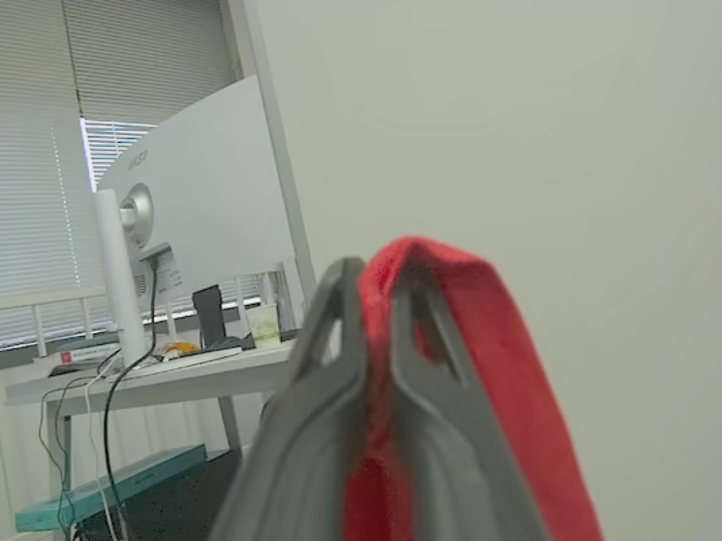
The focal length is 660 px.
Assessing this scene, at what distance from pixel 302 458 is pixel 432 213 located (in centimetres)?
68.2

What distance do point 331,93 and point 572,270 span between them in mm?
372

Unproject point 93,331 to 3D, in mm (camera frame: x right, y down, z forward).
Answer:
(-1022, 231, 2601)

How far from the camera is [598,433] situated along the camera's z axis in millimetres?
647

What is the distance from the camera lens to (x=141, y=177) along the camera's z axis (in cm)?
135.6

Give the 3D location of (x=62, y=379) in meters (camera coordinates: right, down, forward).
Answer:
(-0.654, 0.239, 1.496)

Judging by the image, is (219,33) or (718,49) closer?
(718,49)

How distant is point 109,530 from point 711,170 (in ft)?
5.367

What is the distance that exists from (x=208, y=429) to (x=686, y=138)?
2127 millimetres

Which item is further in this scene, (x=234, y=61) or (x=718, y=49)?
(x=234, y=61)

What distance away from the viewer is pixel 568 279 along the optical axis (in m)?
0.651

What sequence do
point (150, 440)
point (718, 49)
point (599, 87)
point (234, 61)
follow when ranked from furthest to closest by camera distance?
1. point (234, 61)
2. point (150, 440)
3. point (599, 87)
4. point (718, 49)

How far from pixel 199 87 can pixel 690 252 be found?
10.054 ft

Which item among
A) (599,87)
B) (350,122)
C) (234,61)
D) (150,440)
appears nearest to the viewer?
(599,87)

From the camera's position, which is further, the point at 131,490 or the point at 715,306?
the point at 131,490

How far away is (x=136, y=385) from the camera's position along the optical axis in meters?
1.242

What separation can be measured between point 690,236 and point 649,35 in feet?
0.616

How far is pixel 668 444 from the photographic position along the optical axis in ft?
1.989

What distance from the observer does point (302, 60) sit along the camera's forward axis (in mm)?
842

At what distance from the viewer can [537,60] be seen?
64.8cm

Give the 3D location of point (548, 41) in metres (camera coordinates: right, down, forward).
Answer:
(0.187, -0.229, 0.638)

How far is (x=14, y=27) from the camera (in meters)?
2.649

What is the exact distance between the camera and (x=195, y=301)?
1207mm
